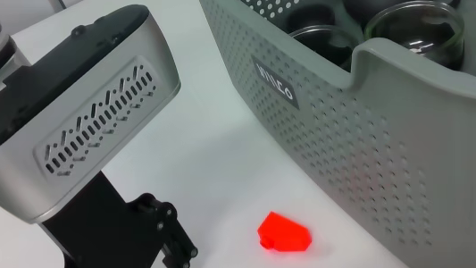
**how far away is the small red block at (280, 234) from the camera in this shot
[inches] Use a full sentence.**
The distance from the camera to the small red block at (280, 234) is 14.9 in.

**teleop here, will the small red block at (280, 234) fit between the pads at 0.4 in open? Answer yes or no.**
No

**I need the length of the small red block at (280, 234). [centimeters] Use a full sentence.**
The true length of the small red block at (280, 234), not its pixel size, is 3.4 cm.

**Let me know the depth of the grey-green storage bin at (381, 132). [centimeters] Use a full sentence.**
The range from the camera to the grey-green storage bin at (381, 132) is 26.8 cm.

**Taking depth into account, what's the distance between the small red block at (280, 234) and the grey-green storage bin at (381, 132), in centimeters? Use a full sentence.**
The segment joining the small red block at (280, 234) and the grey-green storage bin at (381, 132) has a length of 14.1 cm.

